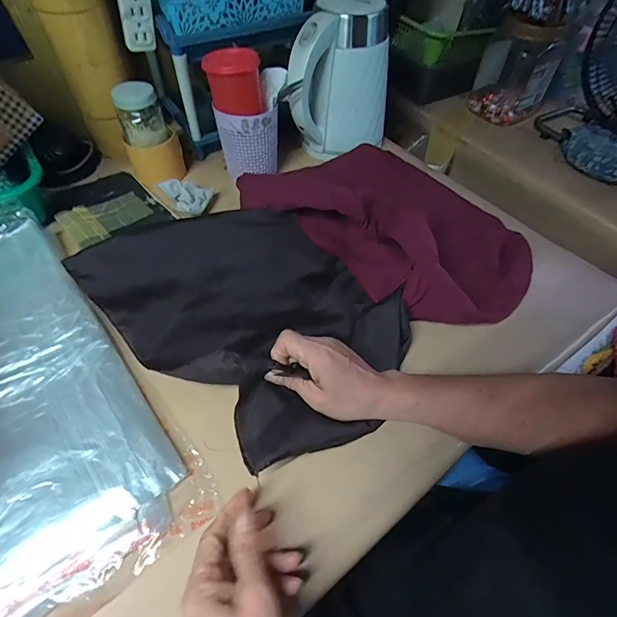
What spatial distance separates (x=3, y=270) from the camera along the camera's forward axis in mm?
498

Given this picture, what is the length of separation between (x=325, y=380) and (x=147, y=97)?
497mm

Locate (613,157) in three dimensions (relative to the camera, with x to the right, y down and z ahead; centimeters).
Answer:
(54.4, -27.0, 69.4)

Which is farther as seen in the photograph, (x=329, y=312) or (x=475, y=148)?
(x=475, y=148)

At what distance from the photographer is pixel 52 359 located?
425 mm

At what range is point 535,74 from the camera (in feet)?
2.47

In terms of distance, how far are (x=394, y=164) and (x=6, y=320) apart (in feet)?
1.87

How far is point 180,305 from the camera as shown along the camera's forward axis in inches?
18.58

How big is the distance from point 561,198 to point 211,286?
2.036 feet

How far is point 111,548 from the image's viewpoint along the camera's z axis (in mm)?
317

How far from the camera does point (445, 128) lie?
0.85m

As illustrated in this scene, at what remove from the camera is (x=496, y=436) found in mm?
351

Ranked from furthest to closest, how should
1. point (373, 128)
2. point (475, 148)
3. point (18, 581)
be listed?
1. point (475, 148)
2. point (373, 128)
3. point (18, 581)

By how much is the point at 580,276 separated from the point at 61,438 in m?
0.67

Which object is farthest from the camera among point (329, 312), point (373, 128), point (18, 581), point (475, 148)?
point (475, 148)

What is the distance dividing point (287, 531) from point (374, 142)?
2.020 ft

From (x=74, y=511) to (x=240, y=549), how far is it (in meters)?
0.16

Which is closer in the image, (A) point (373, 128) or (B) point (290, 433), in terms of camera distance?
(B) point (290, 433)

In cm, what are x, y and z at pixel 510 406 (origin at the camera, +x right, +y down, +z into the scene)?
(18.1, 8.7, 34.7)

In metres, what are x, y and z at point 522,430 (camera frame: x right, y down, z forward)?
(0.189, 0.107, 0.342)

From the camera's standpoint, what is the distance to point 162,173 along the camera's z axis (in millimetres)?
632

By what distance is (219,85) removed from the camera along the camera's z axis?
0.53m

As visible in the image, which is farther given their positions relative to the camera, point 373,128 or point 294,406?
point 373,128
